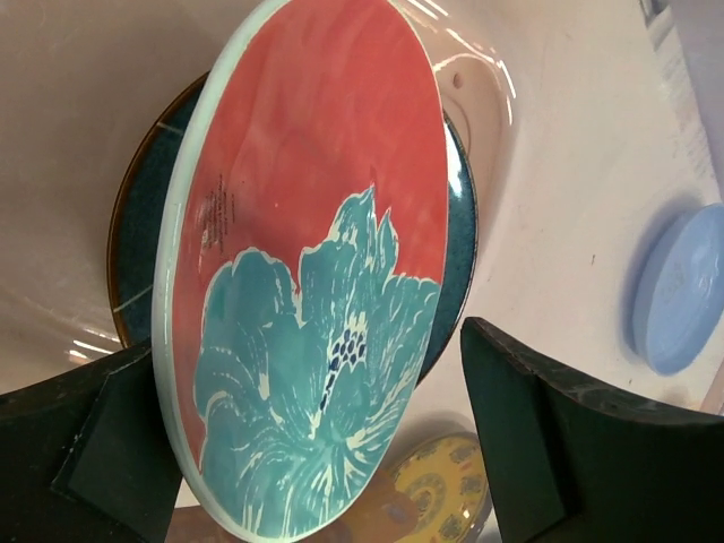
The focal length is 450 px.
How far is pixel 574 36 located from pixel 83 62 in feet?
1.075

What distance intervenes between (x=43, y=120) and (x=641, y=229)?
1.649 ft

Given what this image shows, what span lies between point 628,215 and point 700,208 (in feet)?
0.428

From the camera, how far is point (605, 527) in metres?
0.068

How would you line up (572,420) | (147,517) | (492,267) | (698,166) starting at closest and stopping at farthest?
(572,420), (147,517), (492,267), (698,166)

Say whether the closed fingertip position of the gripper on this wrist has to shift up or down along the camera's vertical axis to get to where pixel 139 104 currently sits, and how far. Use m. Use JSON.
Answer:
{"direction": "up", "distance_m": 0.092}

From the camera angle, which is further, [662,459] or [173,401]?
[173,401]

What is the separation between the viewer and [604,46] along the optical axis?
0.352 metres

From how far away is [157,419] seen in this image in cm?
10.6

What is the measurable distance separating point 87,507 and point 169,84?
176 millimetres

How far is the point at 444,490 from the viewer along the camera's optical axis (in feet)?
1.240

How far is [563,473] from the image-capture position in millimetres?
76

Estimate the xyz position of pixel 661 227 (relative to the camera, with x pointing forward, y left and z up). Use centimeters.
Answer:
(47.3, -33.1, 5.2)

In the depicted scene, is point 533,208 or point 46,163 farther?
point 533,208

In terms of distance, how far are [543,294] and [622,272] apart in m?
0.130

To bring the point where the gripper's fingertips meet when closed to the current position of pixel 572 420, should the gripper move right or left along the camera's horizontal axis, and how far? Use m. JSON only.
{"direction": "right", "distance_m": 0.041}

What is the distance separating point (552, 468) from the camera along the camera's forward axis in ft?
0.261

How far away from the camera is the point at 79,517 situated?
0.079m

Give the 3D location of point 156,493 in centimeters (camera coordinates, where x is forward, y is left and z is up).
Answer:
(10.7, 4.8, -5.3)

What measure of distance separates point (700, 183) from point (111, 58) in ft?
1.932

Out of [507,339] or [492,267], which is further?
[492,267]

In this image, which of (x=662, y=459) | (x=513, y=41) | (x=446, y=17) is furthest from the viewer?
(x=513, y=41)

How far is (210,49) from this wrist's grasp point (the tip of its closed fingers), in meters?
0.145

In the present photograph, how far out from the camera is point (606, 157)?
389 millimetres

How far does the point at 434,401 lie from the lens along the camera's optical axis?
0.345 m

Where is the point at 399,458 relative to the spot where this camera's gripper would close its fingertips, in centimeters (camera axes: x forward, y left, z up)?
(18.9, -4.1, -12.3)

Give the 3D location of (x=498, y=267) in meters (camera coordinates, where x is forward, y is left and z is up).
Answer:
(0.346, -0.113, 0.006)
